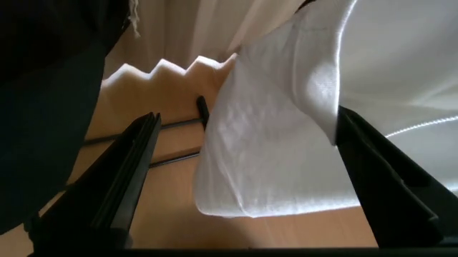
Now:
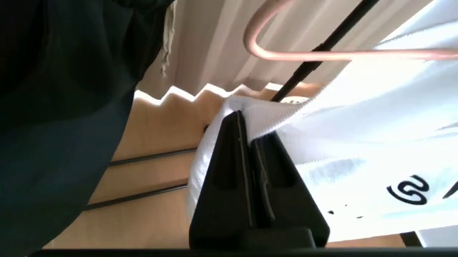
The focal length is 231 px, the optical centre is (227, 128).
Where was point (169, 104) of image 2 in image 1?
[160, 78]
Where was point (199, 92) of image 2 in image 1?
[190, 65]
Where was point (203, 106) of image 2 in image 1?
[195, 80]
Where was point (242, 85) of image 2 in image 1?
[234, 54]
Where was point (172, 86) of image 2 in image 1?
[162, 59]
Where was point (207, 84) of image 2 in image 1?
[199, 56]
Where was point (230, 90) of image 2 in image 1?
[222, 61]
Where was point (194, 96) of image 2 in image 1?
[185, 70]
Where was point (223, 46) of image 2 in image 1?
[212, 12]
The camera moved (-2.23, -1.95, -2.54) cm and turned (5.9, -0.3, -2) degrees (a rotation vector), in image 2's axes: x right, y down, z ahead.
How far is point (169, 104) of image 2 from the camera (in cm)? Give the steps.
Match in image 1: (160, 78)
Lens distortion: small
Corrected for the turn = (160, 78) rotated by (-5.9, 0.3, 2) degrees = (164, 100)
Shift in x = 164 - 169 = -5 px, too small to triangulate
Depth by eye ~ 121.1 cm
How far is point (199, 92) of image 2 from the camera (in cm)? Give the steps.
Match in image 1: (190, 65)
Lens distortion: small
Corrected for the turn = (190, 65) rotated by (-5.9, 0.3, 2) degrees = (194, 89)
Shift in x = 194 - 199 = -5 px, too small to triangulate
Depth by eye ~ 125.2 cm
